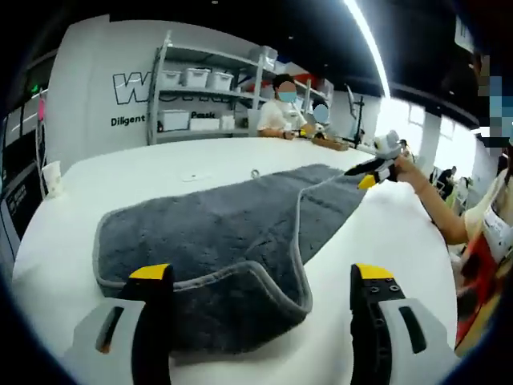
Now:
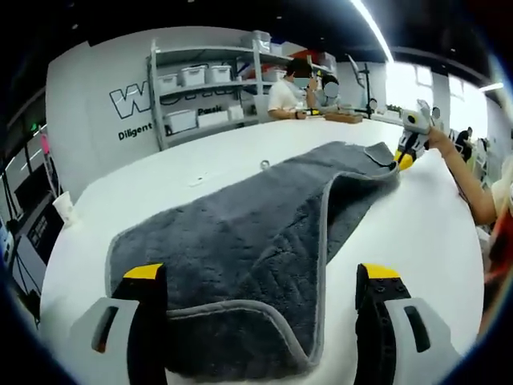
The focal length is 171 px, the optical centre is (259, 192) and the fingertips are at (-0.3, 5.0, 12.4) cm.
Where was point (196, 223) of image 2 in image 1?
[191, 213]
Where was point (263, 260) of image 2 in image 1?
[255, 249]
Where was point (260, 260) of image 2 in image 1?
[252, 249]
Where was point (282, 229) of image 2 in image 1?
[269, 227]
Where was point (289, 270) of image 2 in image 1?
[276, 256]
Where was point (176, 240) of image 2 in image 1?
[171, 225]
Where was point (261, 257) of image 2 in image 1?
[253, 247]
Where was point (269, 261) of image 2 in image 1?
[259, 248]
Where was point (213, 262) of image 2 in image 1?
[208, 248]
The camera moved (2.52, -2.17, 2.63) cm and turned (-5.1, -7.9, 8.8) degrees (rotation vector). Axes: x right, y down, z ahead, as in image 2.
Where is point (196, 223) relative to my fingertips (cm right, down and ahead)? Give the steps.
Match in image 1: (191, 213)
Lens distortion: small
With the camera's turn undone = (191, 213) rotated by (5.1, 7.9, -8.8) degrees = (220, 205)
Shift in x = 220 - 196 = 24 px
Pixels from centre = 220 - 259 = -39 px
Depth = (focal length · move right - pixels from centre · move ahead) / shift = (171 · 2.52 - (-39) · 2.63) / 24 = (430.92 - (-102.57)) / 24 = 533.49 / 24 = 22.2 cm
Right of the camera ≈ -8.7 cm
Down from the camera ≈ 4.3 cm
From the fingertips = (right, down, depth) - fingertips = (-8.7, 4.3, 22.2) - (-0.3, 5.0, 12.4) = (-8.4, -0.7, 9.8) cm
Is that point where the fingertips would close? no
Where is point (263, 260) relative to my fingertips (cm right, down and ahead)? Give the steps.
Match in image 1: (255, 249)
Lens distortion: small
With the camera's turn undone = (255, 249) rotated by (5.1, 7.9, -8.8) degrees = (286, 231)
Shift in y = 231 - 260 = -29 px
Pixels from centre = 231 - 192 = 39 px
Depth = (focal length · move down - pixels from centre · move ahead) / shift = (171 · (-2.17) - 39 · 2.63) / (-29) = (-371.07 - 102.57) / (-29) = -473.64 / (-29) = 16.3 cm
Right of the camera ≈ 0.3 cm
Down from the camera ≈ 6.9 cm
From the fingertips = (right, down, depth) - fingertips = (0.3, 6.9, 16.3) - (-0.3, 5.0, 12.4) = (0.6, 1.9, 3.9) cm
Is that point where the fingertips would close? no
